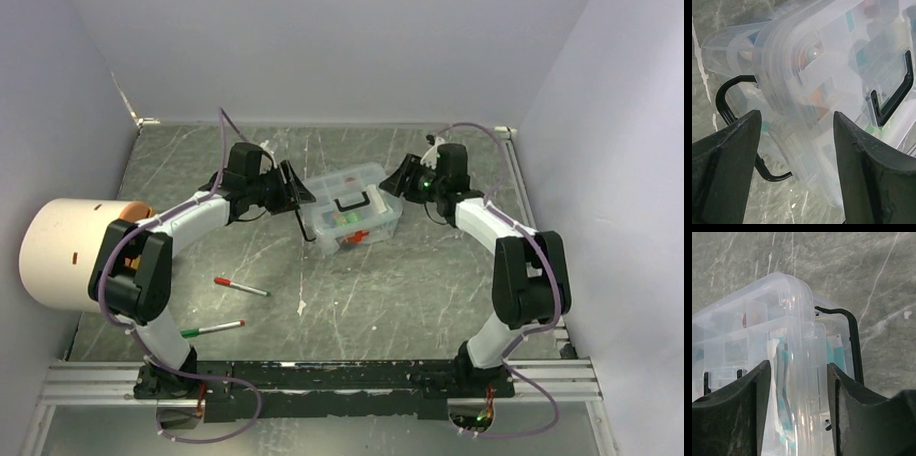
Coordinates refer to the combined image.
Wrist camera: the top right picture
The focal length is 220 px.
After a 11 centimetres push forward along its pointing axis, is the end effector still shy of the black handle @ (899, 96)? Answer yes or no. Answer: no
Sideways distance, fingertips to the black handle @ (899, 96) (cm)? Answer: 8.9 to the right
